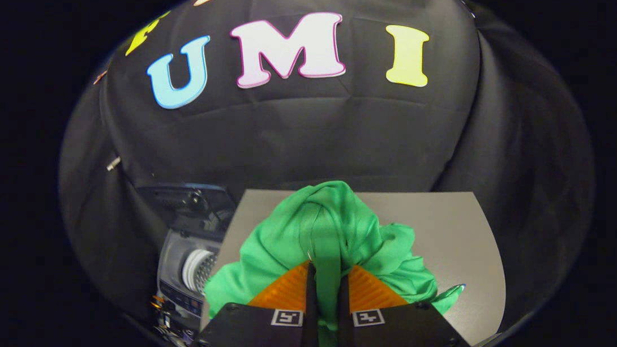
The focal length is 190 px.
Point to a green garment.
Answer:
(331, 236)

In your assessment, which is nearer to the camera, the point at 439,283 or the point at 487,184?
the point at 439,283

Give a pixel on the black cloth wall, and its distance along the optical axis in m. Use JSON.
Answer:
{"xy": [325, 129], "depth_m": 0.654}

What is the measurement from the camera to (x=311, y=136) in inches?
26.57

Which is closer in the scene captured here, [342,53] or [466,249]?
[466,249]

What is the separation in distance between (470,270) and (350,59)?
65.3 cm

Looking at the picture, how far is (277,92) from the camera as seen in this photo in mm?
562

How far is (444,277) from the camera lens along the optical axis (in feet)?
0.425

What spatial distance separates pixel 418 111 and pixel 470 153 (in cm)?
31.3

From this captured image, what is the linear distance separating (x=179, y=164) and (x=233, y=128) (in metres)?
0.377

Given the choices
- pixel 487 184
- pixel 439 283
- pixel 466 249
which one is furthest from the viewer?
pixel 487 184

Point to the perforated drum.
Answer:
(198,270)

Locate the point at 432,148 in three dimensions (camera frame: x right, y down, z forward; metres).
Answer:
(0.518, -0.133, 0.651)

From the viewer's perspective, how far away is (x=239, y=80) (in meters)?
0.521

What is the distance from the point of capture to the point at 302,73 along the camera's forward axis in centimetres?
51.4

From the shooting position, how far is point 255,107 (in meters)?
0.597

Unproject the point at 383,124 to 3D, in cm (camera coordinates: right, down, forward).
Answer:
(26.8, -21.0, 62.0)

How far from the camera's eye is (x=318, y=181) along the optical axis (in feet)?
2.695

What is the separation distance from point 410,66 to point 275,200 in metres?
0.616

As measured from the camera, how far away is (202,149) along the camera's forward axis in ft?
2.284
